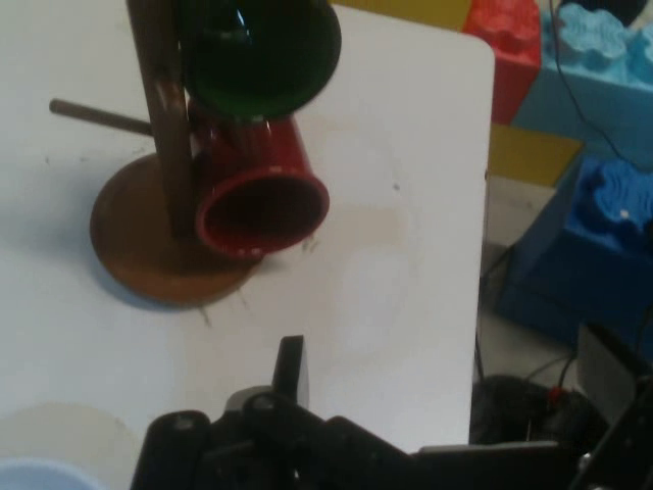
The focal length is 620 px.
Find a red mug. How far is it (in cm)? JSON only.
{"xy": [263, 201], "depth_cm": 51.3}
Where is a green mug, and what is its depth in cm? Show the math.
Location: (257, 56)
Endpoints: (182, 60), (338, 60)
Size in pixels = 338 - 182 = 156 px
Actual size ≈ 8.6 cm
Distance from the camera = focal length * actual size / size in pixels = 620 * 8.6 / 156 = 34.2 cm
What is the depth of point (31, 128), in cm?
56.8
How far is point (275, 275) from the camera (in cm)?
52.7
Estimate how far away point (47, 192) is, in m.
0.538
